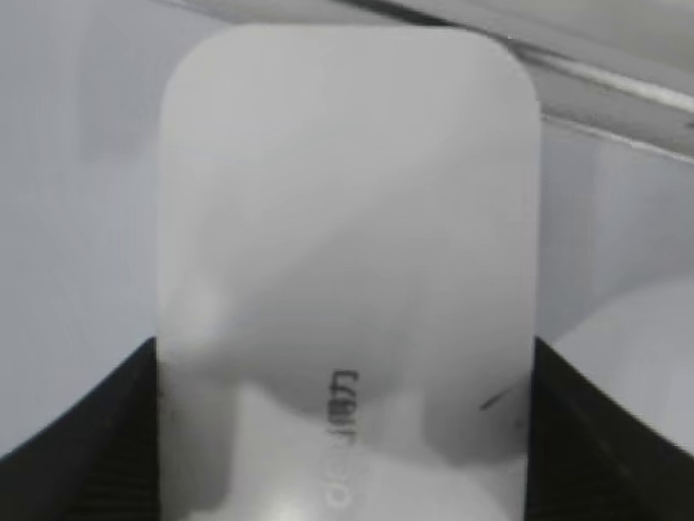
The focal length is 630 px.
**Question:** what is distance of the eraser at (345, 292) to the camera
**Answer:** 3.9 inches

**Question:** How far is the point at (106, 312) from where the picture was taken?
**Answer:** 5.4 inches

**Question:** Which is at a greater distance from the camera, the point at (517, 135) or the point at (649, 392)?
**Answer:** The point at (649, 392)

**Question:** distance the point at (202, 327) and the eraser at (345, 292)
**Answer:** 0.9 inches

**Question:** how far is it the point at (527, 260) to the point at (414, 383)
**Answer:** 1.0 inches

